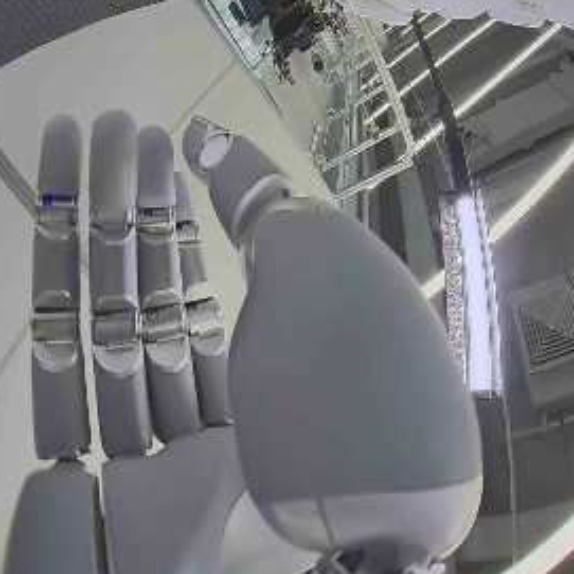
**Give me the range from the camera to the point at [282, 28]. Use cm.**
164.7 cm

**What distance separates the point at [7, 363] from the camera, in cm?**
68.5 cm

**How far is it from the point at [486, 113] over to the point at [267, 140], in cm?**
328.3 cm

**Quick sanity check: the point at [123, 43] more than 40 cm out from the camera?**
yes

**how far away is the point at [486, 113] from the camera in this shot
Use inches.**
114.8 in

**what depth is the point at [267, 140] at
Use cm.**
133.4 cm

